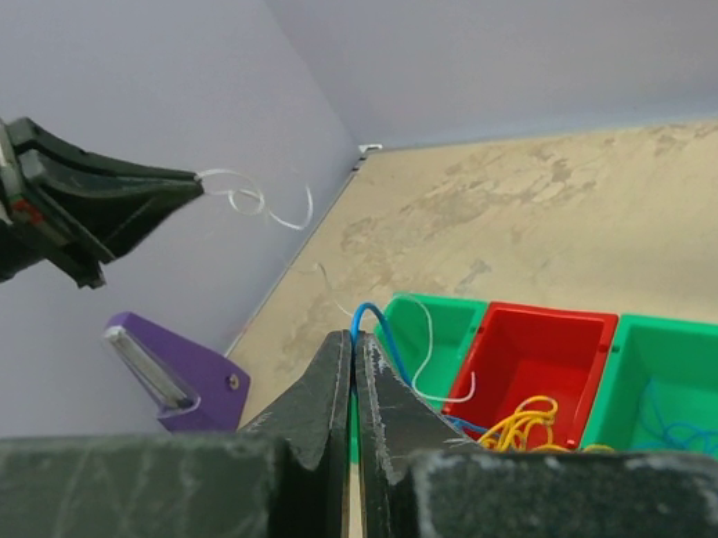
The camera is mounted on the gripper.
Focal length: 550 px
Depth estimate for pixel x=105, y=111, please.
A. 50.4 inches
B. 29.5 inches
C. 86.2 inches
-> B.
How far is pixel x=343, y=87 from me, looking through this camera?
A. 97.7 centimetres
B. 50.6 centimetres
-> A.
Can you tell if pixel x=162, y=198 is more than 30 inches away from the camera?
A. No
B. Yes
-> A.
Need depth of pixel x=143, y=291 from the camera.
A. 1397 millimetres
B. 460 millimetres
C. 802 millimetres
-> C.
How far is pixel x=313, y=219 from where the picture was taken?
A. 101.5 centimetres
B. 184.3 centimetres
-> A.
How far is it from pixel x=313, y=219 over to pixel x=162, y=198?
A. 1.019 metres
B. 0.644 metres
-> B.
